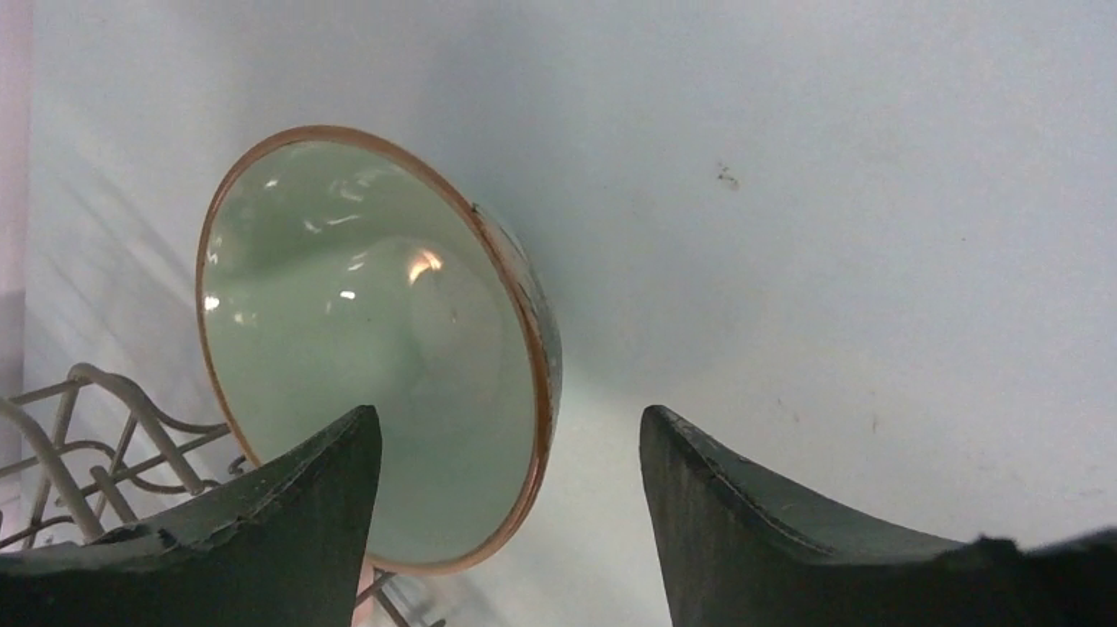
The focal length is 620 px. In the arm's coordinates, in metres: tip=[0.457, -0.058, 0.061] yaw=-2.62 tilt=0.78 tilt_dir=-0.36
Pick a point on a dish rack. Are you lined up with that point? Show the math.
Dish rack: pixel (54, 450)
Going straight down, the gripper lands at: (604, 358)
Offset right in the picture ≈ -0.161 m
Offset up in the picture ≈ -0.033 m
Picture right, in the arm's axes = (cos(yaw), sin(yaw)) = (cos(-2.62), sin(-2.62)) = (-0.867, -0.498)
Picture up, in the arm's axes = (-sin(yaw), cos(yaw)) = (0.498, -0.867)
Move = offset right × picture right + offset up × picture up = -0.161 × (-0.867, -0.498) + (-0.033) × (0.498, -0.867) = (0.123, 0.109) m
Target = tip + move = (0.457, -0.058) + (0.123, 0.109) = (0.580, 0.051) m
Distance to move = √(0.123² + 0.109²) = 0.164 m
Lined up (within 0.02 m)? 0.164 ≥ 0.02, so no
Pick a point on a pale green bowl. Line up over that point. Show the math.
Pale green bowl: pixel (372, 303)
Going straight down, the gripper lands at: (604, 358)
Offset right in the picture ≈ -0.065 m
Offset up in the picture ≈ 0.017 m
Picture right, in the arm's axes = (cos(yaw), sin(yaw)) = (cos(-2.62), sin(-2.62)) = (-0.867, -0.498)
Picture up, in the arm's axes = (-sin(yaw), cos(yaw)) = (0.498, -0.867)
Move = offset right × picture right + offset up × picture up = -0.065 × (-0.867, -0.498) + 0.017 × (0.498, -0.867) = (0.065, 0.018) m
Target = tip + move = (0.457, -0.058) + (0.065, 0.018) = (0.522, -0.040) m
Distance to move = √(0.065² + 0.018²) = 0.067 m
Lined up before the move (within 0.02 m)? 0.067 ≥ 0.02, so no
